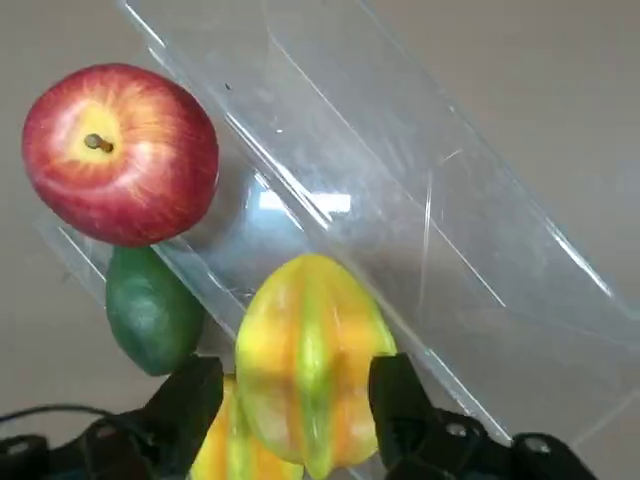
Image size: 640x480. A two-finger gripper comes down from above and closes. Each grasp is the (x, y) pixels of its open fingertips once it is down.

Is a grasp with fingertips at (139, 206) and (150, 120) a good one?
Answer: No

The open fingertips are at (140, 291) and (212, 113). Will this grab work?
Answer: No

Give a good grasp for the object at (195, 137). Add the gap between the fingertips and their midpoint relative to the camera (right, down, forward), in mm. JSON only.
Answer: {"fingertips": [[112, 255], [169, 69]], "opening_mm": 90, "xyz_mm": [-85, -38, 179]}

